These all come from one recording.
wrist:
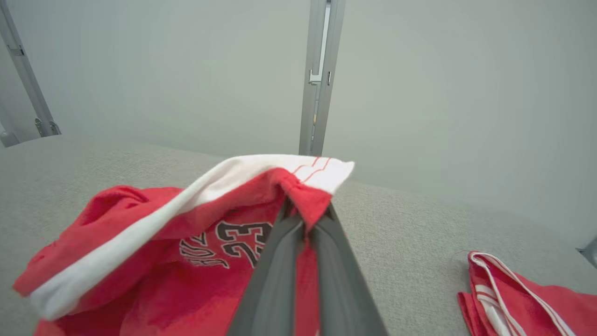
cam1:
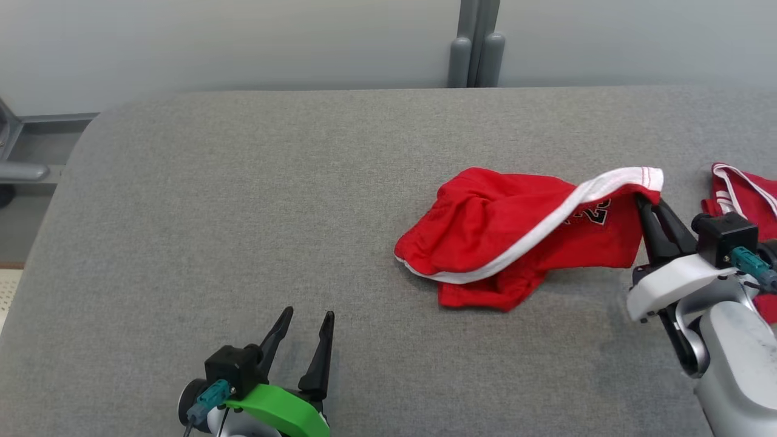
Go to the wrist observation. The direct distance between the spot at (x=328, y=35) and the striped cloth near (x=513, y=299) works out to 58.6 cm.
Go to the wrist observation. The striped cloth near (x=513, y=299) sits 20.9 cm from the camera.
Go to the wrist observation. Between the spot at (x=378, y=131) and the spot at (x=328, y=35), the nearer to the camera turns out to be the spot at (x=328, y=35).
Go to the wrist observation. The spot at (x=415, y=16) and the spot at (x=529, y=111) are 37.8 cm apart.
